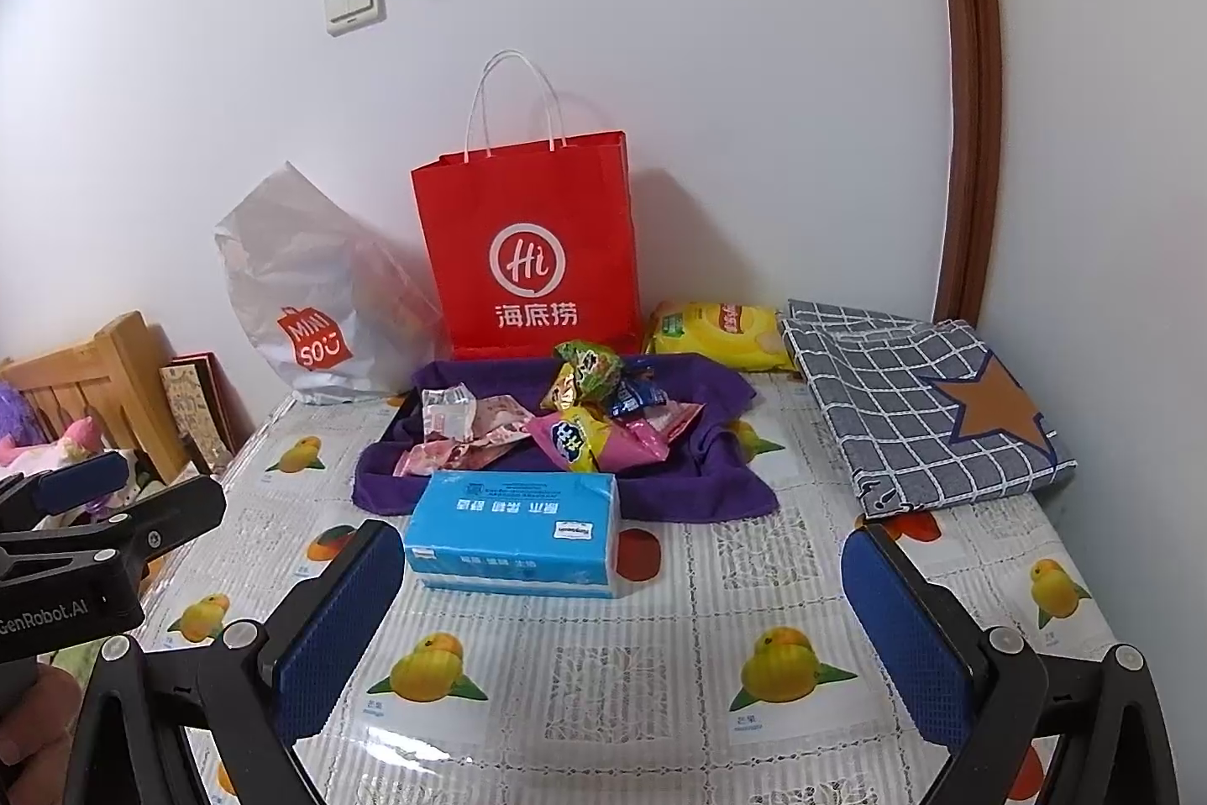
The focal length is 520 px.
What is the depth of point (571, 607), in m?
0.36
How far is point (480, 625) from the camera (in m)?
0.35
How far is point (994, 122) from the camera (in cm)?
48.1
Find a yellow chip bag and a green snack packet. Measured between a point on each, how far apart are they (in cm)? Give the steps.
Yellow chip bag: pixel (741, 339), depth ≈ 60.8 cm
Green snack packet: pixel (596, 365), depth ≈ 44.5 cm
Offset in the image plane ≈ 16.7 cm
Depth offset = 60.8 − 44.5 = 16.3 cm
Distance = √(offset in the image plane² + depth offset²) = √(16.7² + 16.3²) = 23.3 cm
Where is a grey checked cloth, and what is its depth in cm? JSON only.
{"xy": [872, 369], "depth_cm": 56.0}
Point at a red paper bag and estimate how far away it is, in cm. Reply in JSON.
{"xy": [531, 244], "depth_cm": 53.4}
